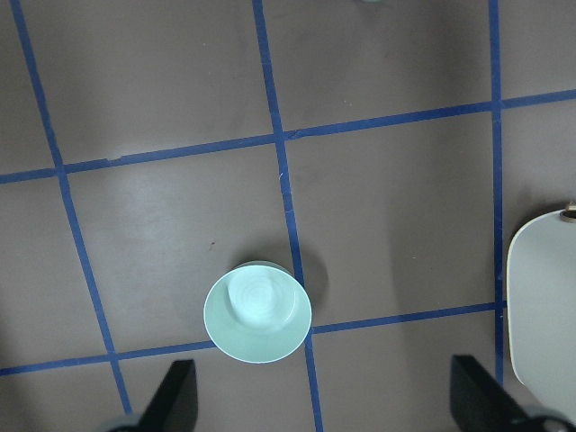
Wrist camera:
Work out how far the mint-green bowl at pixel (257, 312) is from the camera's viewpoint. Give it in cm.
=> 50.6 cm
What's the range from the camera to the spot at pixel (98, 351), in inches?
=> 20.4 in
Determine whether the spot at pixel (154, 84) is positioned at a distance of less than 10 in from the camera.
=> no
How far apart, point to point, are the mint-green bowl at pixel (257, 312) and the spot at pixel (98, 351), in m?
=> 0.205 m
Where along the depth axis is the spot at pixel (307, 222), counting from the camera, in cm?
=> 48.0 cm
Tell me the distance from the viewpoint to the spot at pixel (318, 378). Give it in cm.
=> 53.5 cm
